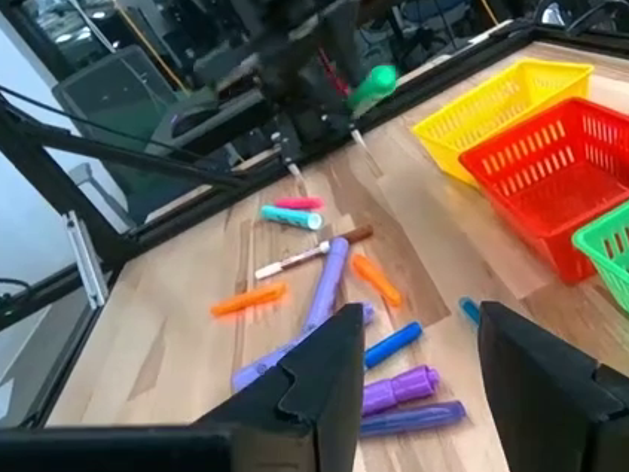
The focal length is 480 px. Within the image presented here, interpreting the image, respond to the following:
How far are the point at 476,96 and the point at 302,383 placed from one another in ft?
1.628

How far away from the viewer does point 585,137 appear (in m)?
0.375

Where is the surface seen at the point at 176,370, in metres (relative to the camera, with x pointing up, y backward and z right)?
(-0.125, -0.468, -0.127)

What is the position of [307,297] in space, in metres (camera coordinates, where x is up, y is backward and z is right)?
(-0.057, -0.453, -0.005)

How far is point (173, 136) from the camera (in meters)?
1.104

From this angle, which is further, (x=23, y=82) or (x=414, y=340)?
(x=23, y=82)

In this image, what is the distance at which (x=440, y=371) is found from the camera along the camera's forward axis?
0.302 meters

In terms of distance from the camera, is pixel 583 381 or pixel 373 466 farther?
pixel 373 466

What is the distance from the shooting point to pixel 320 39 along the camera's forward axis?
38.1 cm

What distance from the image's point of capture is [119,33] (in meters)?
3.383

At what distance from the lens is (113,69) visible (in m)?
2.790

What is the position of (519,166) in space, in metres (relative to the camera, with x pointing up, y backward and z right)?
(0.061, -0.396, 0.178)

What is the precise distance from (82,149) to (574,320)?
26.55 inches

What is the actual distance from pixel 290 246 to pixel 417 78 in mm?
403

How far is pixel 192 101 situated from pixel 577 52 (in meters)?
0.875

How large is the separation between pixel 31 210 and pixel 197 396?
2.720m

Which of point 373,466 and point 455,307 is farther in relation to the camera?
point 455,307

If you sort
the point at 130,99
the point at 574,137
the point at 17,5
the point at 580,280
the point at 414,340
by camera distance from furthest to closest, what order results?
the point at 17,5
the point at 130,99
the point at 574,137
the point at 414,340
the point at 580,280

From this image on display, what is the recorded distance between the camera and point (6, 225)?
105.80 inches

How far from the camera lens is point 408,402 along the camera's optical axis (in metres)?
0.294

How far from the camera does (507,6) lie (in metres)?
2.924

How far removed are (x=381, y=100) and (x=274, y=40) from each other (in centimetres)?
43.0

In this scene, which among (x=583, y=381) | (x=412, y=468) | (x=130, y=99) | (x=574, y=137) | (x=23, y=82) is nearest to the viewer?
(x=583, y=381)
